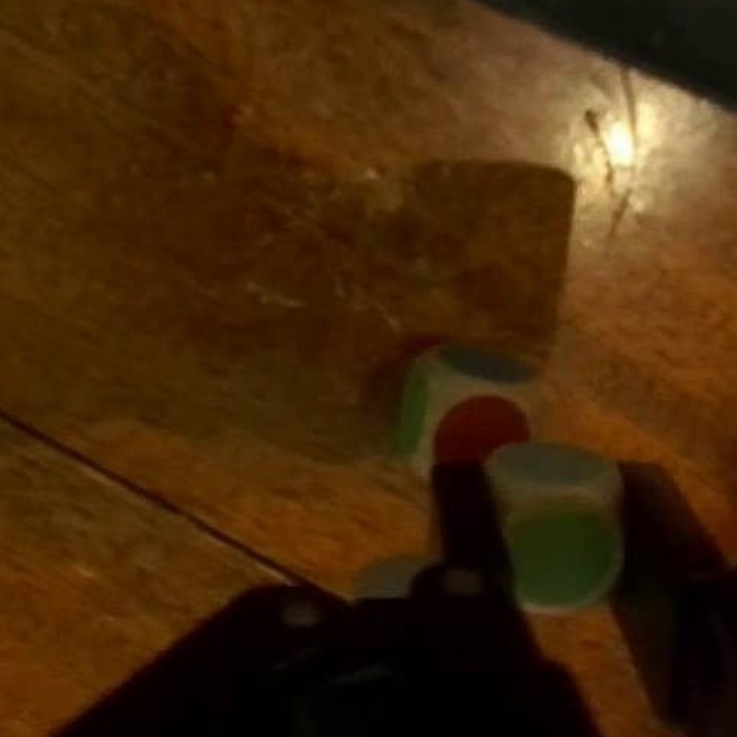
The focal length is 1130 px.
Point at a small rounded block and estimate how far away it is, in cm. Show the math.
Pixel: (470, 386)
Edges: (401, 410), (533, 410)
Size in pixels = 533 - 401 = 132 px
Physical size ~ 2.2 cm
Depth = focal length * physical size / size in pixels = 1130 * 2.2 / 132 = 18.8 cm
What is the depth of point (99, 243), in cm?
17.8
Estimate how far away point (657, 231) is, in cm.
18.8
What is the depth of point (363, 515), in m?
0.205
